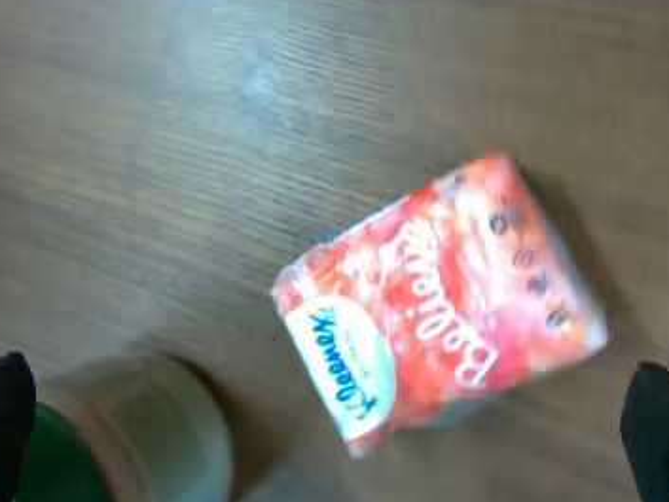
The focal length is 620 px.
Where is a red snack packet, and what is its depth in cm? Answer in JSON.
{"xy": [440, 298], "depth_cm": 15.1}
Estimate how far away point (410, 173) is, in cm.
18.6
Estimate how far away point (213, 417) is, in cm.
19.7
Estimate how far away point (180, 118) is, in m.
0.214
